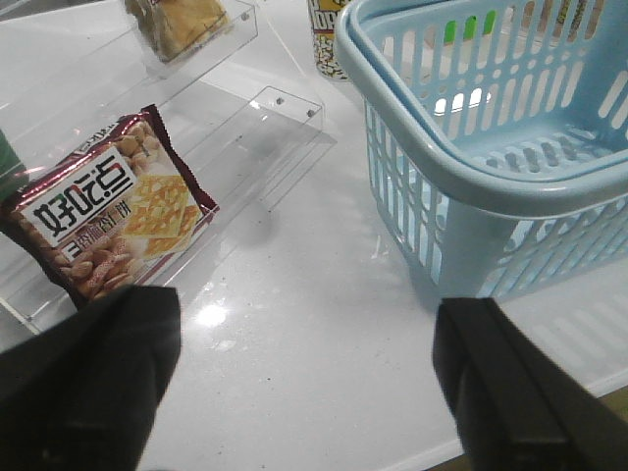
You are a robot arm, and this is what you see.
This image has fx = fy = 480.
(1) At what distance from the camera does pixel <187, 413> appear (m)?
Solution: 0.356 m
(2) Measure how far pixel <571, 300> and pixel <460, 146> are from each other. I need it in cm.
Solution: 18.4 cm
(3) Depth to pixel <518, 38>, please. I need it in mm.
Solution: 438 mm
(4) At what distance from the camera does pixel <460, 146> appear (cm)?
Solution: 50.1 cm
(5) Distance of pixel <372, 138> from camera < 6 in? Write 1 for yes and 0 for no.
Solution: 0
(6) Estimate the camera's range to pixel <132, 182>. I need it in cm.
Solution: 38.2 cm
